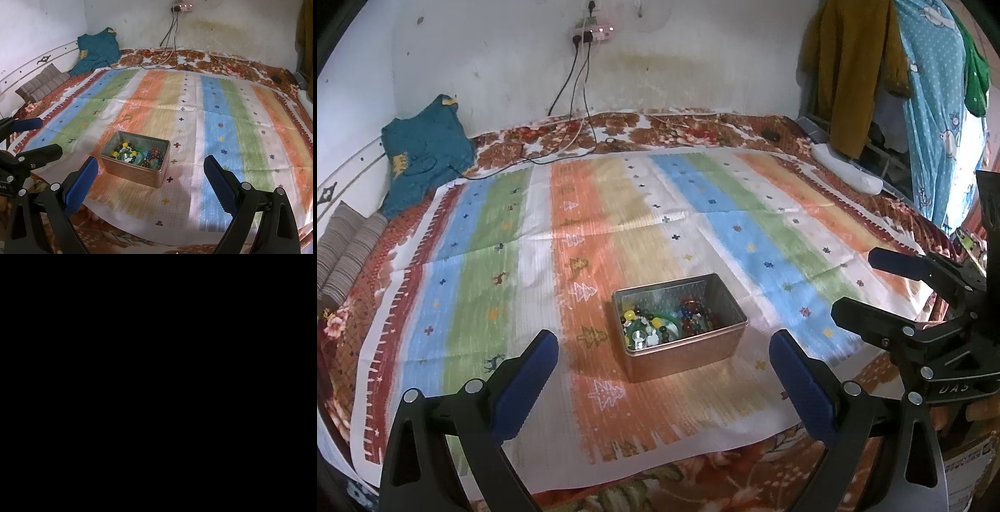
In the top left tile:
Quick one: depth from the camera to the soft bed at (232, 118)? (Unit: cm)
about 47.1cm
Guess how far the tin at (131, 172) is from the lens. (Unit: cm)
about 28.1cm
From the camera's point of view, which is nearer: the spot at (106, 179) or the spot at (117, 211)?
the spot at (117, 211)
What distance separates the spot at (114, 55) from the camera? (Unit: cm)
about 99.3cm
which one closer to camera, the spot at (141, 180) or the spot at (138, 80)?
the spot at (141, 180)
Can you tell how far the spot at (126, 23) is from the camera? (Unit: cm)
about 98.2cm
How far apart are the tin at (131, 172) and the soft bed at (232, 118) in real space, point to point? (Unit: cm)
about 41.2cm
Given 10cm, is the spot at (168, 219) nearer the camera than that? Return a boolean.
false
